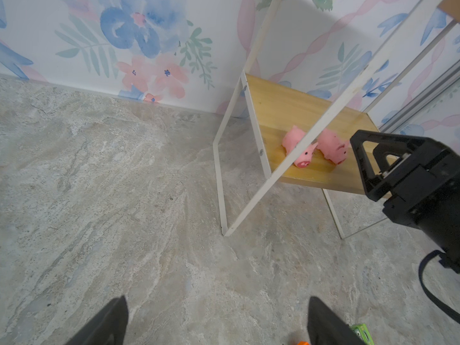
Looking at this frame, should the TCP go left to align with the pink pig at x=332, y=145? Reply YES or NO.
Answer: NO
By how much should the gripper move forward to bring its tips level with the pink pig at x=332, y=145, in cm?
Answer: approx. 22.0 cm
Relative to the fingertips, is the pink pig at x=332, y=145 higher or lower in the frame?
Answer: higher
